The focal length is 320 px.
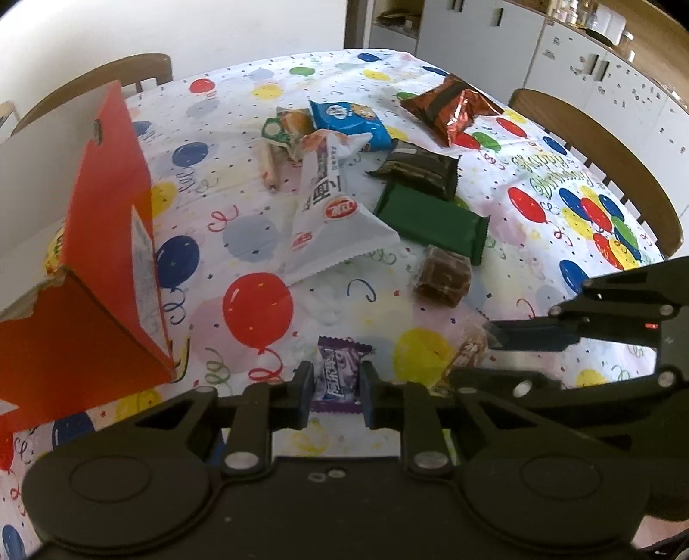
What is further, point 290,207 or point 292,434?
point 290,207

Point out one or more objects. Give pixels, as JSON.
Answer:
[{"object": "purple wrapped candy", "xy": [338, 375]}]

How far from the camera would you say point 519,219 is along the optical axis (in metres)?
0.247

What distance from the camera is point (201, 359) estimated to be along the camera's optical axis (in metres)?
0.165

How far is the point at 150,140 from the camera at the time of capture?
285 millimetres

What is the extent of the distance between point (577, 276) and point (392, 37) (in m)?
2.829

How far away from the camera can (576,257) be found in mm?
231

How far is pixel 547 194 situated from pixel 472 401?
29.8cm

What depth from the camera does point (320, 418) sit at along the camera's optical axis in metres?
0.154

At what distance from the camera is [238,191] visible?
23.9cm

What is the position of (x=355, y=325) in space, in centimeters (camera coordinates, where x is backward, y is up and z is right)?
(-18.3, -1.8, 0.9)

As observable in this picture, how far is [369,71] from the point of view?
41.2 centimetres

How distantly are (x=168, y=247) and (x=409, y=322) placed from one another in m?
0.172

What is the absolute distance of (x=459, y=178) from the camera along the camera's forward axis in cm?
26.7

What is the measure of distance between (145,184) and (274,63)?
1.122 ft

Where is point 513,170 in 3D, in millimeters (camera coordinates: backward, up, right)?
(-290, 132, 187)

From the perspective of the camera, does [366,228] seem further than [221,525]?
Yes

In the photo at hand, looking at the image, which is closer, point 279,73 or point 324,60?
point 279,73
